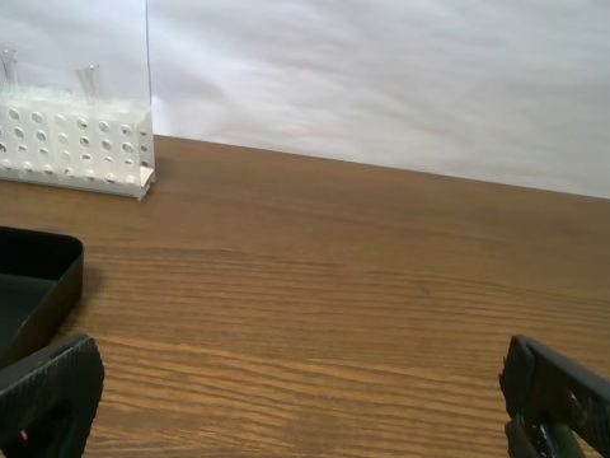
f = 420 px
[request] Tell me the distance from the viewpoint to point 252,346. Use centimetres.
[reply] 31
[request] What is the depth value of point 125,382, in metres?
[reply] 0.27
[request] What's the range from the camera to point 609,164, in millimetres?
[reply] 632
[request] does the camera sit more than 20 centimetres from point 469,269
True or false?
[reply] True.
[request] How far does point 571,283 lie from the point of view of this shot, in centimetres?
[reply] 45
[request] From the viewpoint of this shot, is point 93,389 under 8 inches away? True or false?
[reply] True.
